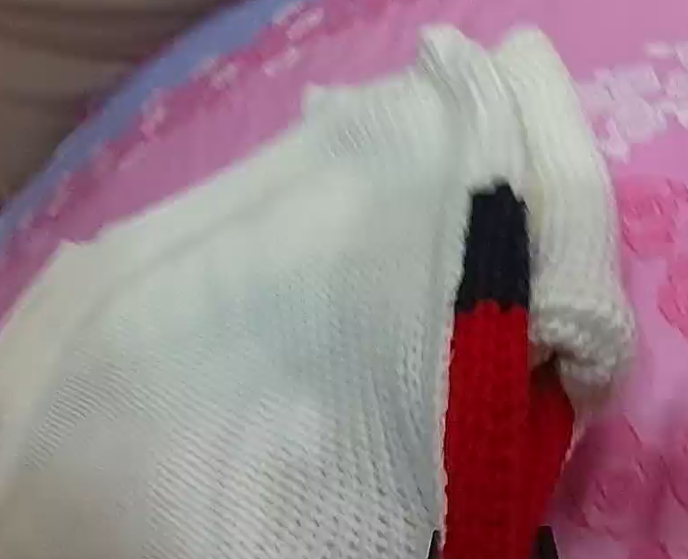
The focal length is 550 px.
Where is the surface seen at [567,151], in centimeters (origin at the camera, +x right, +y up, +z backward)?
(6.7, 4.3, -16.1)

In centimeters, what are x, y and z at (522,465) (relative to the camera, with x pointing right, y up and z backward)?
(3.5, -3.7, -10.1)

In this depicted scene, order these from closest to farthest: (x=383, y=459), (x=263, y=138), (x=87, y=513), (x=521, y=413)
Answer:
(x=521, y=413) < (x=383, y=459) < (x=87, y=513) < (x=263, y=138)

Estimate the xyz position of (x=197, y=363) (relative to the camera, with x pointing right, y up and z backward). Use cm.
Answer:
(-6.2, -3.2, -22.5)

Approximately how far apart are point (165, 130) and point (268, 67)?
0.425ft

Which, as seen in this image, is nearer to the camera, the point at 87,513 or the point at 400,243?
the point at 400,243

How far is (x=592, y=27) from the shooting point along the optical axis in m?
0.262

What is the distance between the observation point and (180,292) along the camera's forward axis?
0.871 ft

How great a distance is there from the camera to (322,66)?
39.0 centimetres

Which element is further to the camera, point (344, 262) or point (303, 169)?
point (303, 169)

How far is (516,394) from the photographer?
0.109 m

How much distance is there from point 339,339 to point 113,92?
0.811 m

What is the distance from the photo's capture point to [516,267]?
0.129 meters

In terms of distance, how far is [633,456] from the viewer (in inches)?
5.58

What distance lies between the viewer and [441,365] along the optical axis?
129 mm

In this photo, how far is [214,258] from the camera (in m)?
0.263

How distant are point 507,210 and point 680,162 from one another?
0.103 metres

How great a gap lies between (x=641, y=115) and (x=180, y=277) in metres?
0.228

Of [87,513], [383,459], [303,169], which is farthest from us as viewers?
[303,169]

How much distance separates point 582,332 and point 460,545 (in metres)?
0.058

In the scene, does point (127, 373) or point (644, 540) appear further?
point (127, 373)

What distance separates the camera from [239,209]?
284 millimetres

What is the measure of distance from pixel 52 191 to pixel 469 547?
77.7cm
